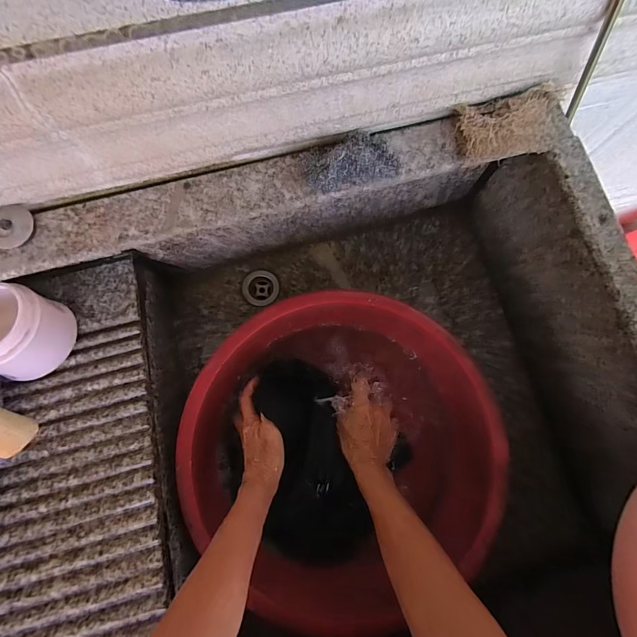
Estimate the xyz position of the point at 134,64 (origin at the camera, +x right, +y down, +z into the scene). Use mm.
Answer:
(-130, -180, 251)

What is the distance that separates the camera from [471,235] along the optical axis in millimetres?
599

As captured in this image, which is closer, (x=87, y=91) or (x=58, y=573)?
(x=87, y=91)

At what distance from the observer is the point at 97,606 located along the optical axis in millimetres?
347

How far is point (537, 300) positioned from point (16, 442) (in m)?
0.567

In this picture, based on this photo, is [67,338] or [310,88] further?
[67,338]

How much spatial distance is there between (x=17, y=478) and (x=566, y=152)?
2.304ft

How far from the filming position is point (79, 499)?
0.379 metres

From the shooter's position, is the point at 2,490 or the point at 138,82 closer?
the point at 138,82

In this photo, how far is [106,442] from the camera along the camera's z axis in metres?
0.400

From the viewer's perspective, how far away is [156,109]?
28.4cm

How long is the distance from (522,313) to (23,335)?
0.637 meters

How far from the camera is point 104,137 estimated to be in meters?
0.305

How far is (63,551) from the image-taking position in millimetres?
363

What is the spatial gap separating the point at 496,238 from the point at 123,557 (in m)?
0.625

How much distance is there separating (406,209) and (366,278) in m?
0.130

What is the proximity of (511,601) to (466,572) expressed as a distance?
11.2 centimetres

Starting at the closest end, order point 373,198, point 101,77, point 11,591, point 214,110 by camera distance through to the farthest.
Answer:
point 101,77
point 214,110
point 11,591
point 373,198

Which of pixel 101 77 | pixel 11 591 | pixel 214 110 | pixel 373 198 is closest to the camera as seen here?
pixel 101 77

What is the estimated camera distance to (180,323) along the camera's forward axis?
0.563 m

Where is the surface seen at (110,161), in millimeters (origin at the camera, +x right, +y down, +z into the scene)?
(-197, -149, 336)

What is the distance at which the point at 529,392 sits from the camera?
539 millimetres

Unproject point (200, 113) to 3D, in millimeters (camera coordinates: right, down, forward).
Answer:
(-103, -179, 310)
